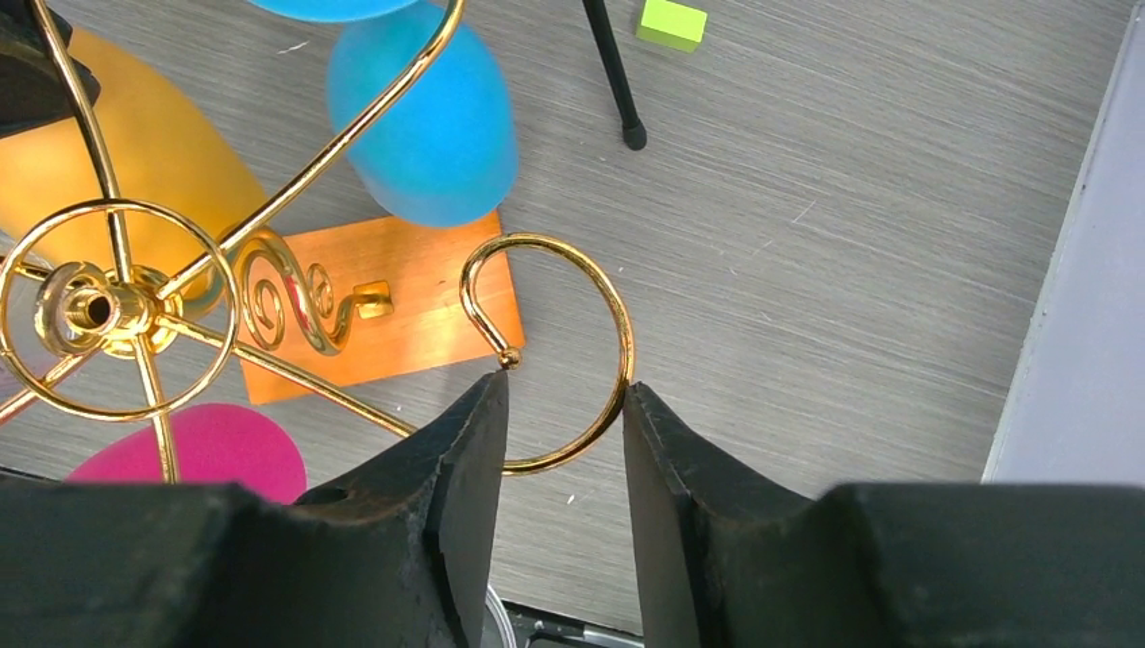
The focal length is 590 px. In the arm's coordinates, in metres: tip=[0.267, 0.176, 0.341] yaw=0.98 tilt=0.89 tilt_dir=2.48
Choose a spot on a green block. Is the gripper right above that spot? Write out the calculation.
Green block: at (662, 30)
Spot straight below the gripper: (537, 349)
Gap right in the picture: about 0.095 m
Gap up in the picture: about 0.253 m
Picture right, in the arm's axes = (cos(yaw), sin(yaw)) = (cos(0.98), sin(0.98)) = (0.557, 0.830)
Picture up, in the arm's axes = (-sin(yaw), cos(yaw)) = (-0.830, 0.557)
Move = gap right * picture right + gap up * picture up = 0.095 * (0.557, 0.830) + 0.253 * (-0.830, 0.557) = (-0.157, 0.220) m
Goal = tip + move = (0.267, 0.176) + (-0.157, 0.220) = (0.110, 0.396) m
Length of the move = sqrt((-0.157)^2 + 0.220^2) = 0.270 m
Lined up (within 0.02 m)? 0.270 >= 0.02, so no
